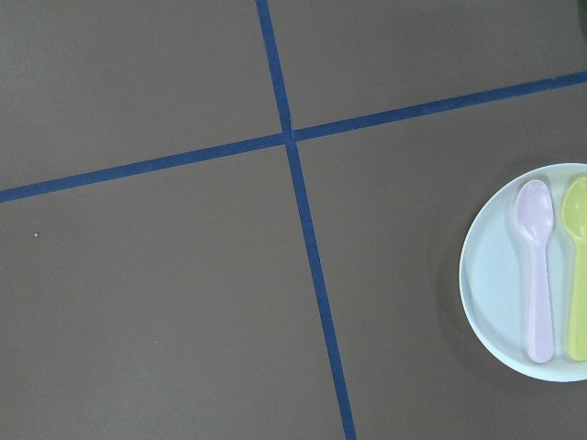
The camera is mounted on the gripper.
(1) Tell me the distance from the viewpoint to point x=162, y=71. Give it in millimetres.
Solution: 370 millimetres
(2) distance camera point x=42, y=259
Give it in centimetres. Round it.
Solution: 38 centimetres
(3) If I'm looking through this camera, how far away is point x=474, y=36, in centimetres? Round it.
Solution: 37 centimetres
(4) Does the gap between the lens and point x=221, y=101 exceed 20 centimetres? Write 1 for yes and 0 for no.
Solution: 1
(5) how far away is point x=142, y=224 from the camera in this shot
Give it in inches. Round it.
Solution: 15 inches
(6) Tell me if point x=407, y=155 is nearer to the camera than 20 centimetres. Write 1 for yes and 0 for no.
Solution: 0
